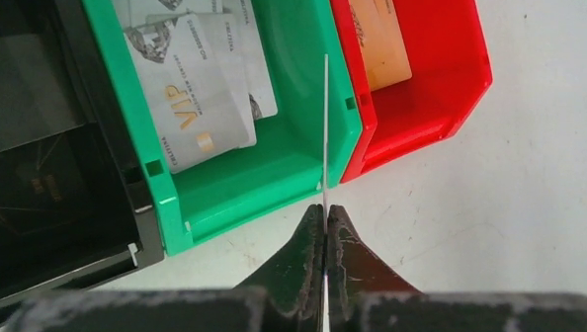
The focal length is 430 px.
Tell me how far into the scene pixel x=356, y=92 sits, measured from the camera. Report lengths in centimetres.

The camera sees pixel x=356, y=92 at a depth of 24.2 cm.

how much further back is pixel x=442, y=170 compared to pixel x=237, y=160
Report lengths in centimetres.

The depth gap between pixel x=237, y=160 and the farther pixel x=442, y=170 is 10.2 cm.

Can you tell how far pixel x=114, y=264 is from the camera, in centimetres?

Pixel x=114, y=264 sits 23.0 cm from the camera.

